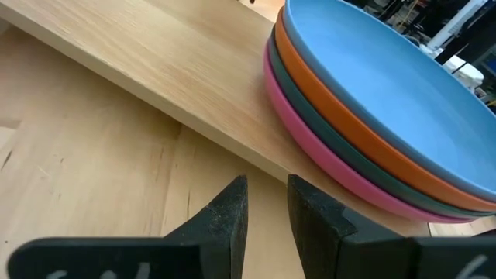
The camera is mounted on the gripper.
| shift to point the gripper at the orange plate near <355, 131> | 1.6 inches to the right; 0.7 inches up |
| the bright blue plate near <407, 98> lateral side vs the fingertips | Right |
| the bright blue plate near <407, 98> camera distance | 9.3 inches |
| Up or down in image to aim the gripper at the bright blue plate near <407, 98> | Up |
